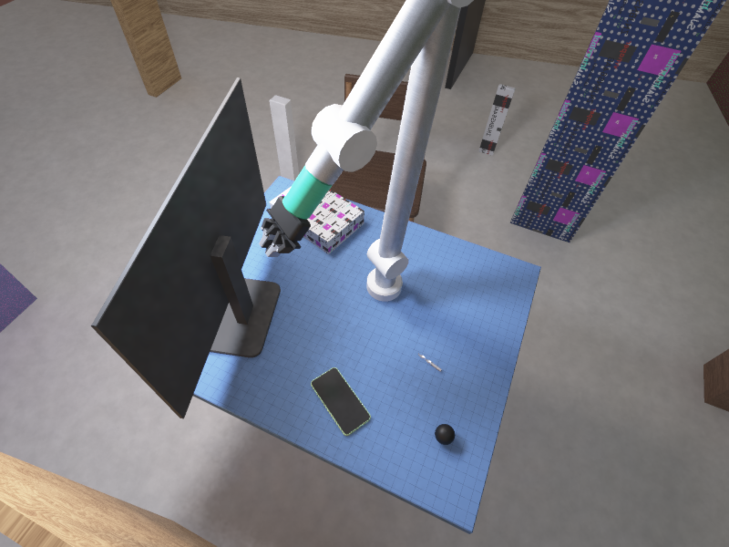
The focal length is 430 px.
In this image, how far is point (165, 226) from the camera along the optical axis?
26.80 inches

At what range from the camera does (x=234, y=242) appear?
3.247 feet

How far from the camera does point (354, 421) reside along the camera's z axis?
946 millimetres

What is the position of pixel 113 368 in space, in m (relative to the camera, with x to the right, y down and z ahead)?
(-1.145, 0.434, 1.970)

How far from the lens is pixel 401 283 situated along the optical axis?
3.734 ft

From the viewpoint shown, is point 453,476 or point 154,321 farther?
point 453,476

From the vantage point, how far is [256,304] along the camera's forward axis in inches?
43.74

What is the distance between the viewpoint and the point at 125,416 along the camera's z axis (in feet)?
6.059

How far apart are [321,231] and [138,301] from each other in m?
0.628

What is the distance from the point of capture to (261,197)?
114.4cm

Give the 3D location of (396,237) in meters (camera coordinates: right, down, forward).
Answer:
(0.073, -0.081, 0.970)

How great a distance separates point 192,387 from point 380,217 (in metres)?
0.722

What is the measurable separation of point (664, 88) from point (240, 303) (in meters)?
1.863

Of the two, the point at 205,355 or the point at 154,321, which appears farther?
the point at 205,355

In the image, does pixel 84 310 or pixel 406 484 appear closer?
pixel 406 484

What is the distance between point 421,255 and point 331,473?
3.404 feet

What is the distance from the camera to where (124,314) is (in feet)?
1.981
